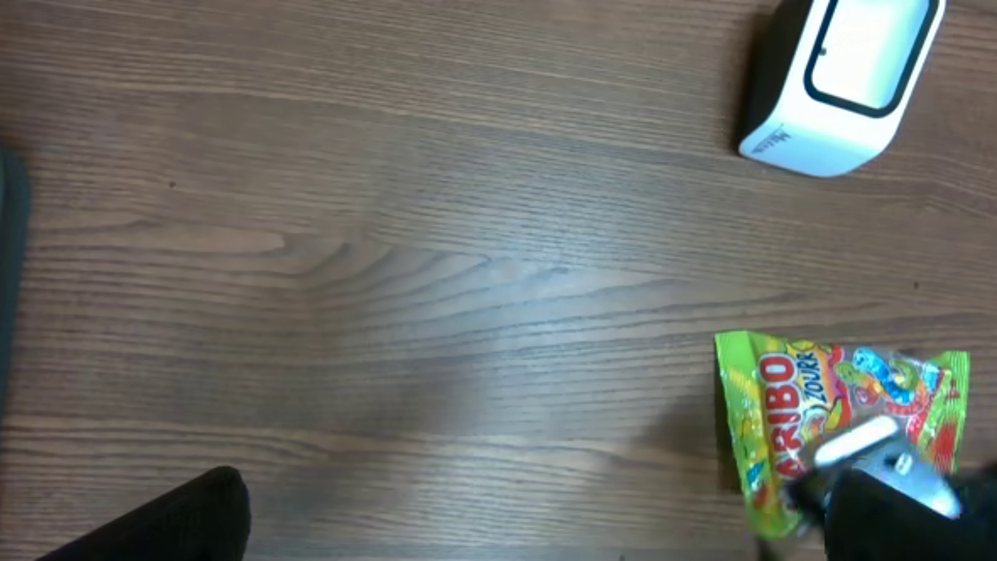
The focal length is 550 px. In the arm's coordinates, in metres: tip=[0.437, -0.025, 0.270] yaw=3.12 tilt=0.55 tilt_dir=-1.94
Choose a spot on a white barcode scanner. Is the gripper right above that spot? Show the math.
White barcode scanner: pixel (844, 48)
Where the gripper would land: (443, 380)
Gap right in the image ≈ 0.240 m
Gap up in the image ≈ 0.214 m
Image right, in the arm's axes = (cos(yaw), sin(yaw)) = (cos(3.12), sin(3.12)) = (-1.000, 0.022)
Image up, in the arm's axes = (-sin(yaw), cos(yaw)) = (-0.022, -1.000)
Move = gap right * image right + gap up * image up = 0.240 * (-1.000, 0.022) + 0.214 * (-0.022, -1.000) = (-0.245, -0.209) m
Target = tip + move = (0.437, -0.025) + (-0.245, -0.209) = (0.192, -0.234) m
Distance to move = sqrt((-0.245)^2 + (-0.209)^2) = 0.322 m
Lined up (within 0.02 m)? 0.322 >= 0.02, so no
